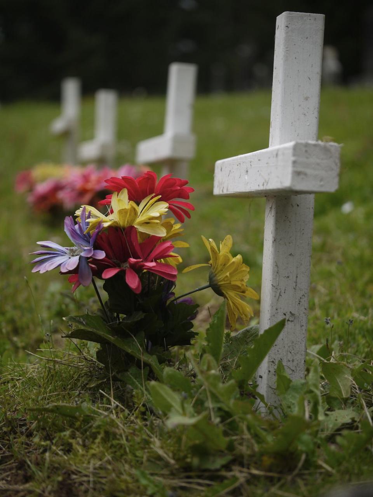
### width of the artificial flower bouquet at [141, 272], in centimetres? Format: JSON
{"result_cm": 28.9}

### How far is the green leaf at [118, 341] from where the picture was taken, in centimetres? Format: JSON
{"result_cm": 103.1}

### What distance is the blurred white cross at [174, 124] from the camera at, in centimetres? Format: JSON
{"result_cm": 189.8}

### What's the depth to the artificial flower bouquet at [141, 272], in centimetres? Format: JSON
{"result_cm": 108.1}

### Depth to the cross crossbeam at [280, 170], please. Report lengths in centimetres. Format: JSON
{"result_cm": 95.2}

